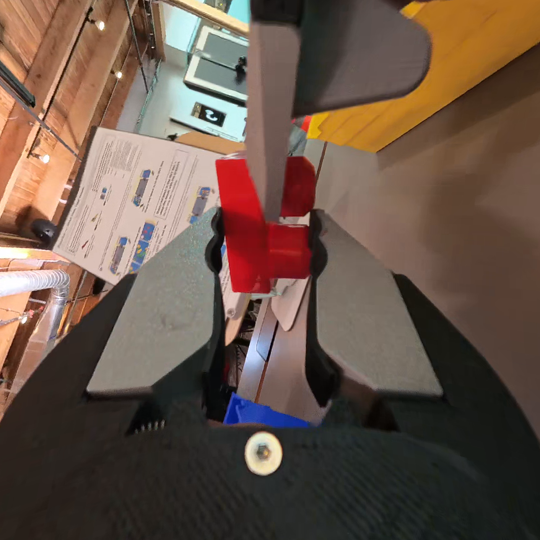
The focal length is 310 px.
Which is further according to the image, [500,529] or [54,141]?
[54,141]

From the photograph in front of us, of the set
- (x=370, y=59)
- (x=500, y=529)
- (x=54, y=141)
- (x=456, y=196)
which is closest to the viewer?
(x=500, y=529)

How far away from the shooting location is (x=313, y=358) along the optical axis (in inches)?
3.01

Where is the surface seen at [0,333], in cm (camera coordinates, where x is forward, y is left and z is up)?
(454.8, 390.3, -88.1)

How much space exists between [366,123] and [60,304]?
5.820 meters

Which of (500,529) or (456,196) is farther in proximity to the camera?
(456,196)

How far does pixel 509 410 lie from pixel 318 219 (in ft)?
0.258

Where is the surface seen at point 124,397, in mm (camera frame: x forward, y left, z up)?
(65, 29, -25)

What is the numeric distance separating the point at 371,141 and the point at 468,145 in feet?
0.487

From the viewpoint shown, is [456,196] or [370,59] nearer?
[370,59]

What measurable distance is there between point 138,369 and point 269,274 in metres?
0.082

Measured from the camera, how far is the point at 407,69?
3.73 inches

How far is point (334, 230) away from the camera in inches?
4.47

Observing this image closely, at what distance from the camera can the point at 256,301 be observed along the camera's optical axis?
3705 mm

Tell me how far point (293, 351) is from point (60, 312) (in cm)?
569.1

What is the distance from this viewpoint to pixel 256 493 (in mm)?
49

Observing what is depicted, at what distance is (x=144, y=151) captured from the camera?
0.563m

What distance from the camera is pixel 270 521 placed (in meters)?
0.047

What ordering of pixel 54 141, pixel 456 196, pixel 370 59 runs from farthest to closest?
pixel 54 141
pixel 456 196
pixel 370 59

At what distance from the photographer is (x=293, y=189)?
0.124 m

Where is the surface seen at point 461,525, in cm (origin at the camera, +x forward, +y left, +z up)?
(4.7, -2.6, -3.5)

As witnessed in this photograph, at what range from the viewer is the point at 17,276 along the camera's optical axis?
3423mm
